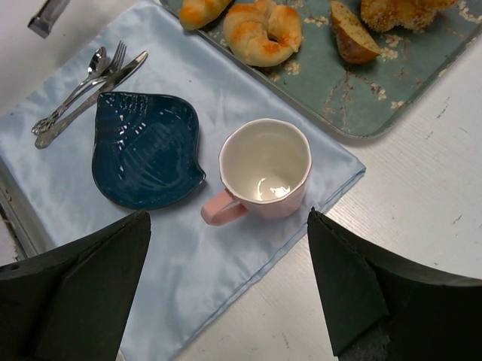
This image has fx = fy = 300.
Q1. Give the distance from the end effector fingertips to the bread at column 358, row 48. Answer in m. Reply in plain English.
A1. The gap between the jaw tips and the bread at column 358, row 48 is about 0.312 metres.

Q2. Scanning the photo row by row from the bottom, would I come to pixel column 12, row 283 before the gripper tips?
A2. Yes.

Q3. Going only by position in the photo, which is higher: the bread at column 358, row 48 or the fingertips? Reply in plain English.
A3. In the photo, the bread at column 358, row 48 appears higher than the fingertips.

